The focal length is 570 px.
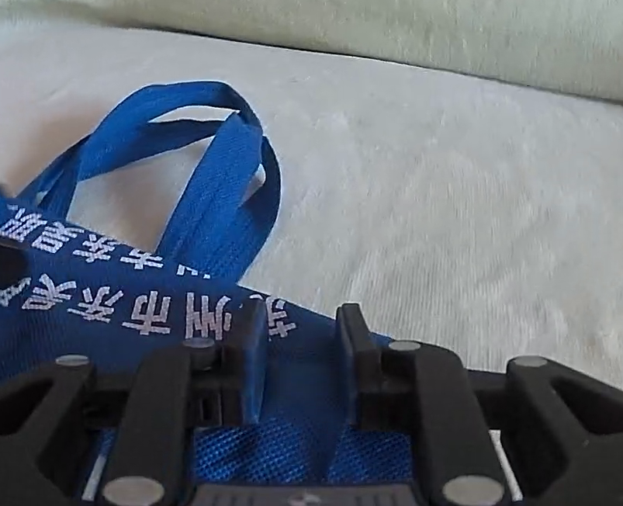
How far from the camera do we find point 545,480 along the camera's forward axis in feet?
0.231

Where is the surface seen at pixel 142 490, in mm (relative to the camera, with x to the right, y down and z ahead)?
(-18, 27, 59)

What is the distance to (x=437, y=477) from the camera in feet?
0.207

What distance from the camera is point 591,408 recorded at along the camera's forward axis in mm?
78

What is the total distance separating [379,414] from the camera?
10.5 centimetres

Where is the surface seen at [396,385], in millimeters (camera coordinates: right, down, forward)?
(15, 24, 105)

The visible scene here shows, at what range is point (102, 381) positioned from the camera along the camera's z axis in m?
0.094

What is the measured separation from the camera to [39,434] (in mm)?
68

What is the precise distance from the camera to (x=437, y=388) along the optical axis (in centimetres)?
8.7

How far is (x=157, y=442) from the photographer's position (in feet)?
0.230

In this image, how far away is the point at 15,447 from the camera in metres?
0.063
